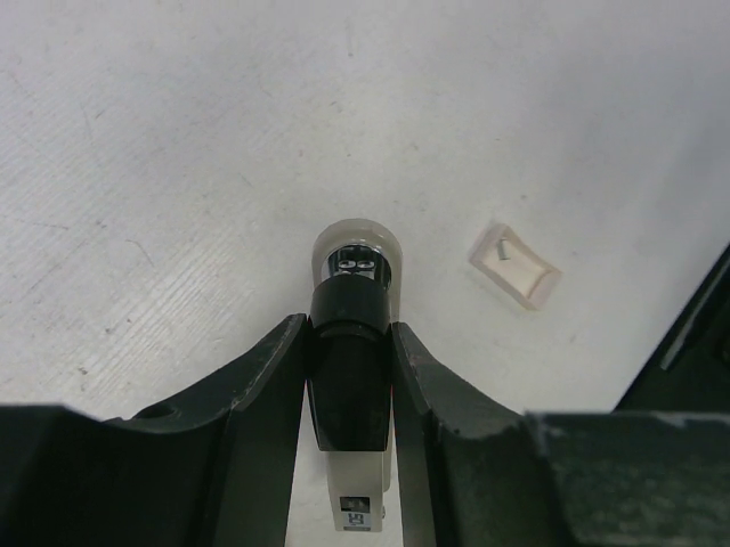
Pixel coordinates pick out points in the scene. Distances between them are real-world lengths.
need distance point 468,446 to point 626,349
Approximately 13.1 inches.
i need the depth for point 172,160
Approximately 9.7 inches.
Please compute the straight-line distance between point 172,160 and point 684,130.
Approximately 14.1 inches.
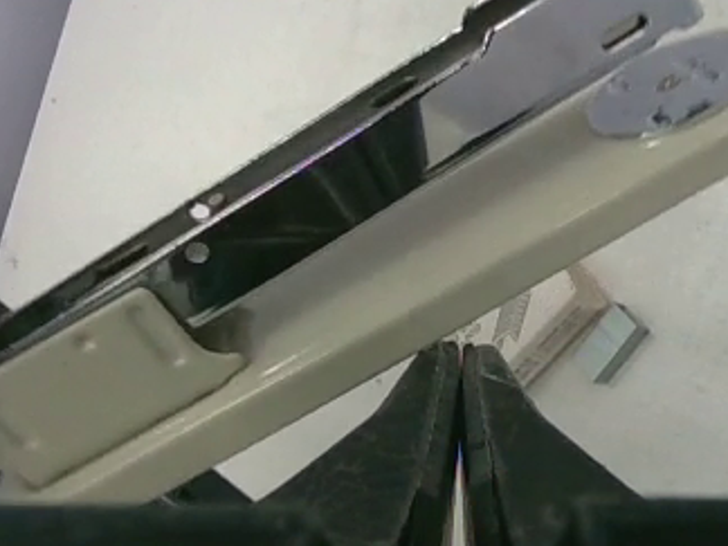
need distance point 228,259 to point 97,201
Approximately 17.0 inches.
i need the depth for point 97,201
Approximately 21.7 inches.
Please compute the straight-line distance between point 722,135 and point 369,340.
Approximately 2.4 inches.
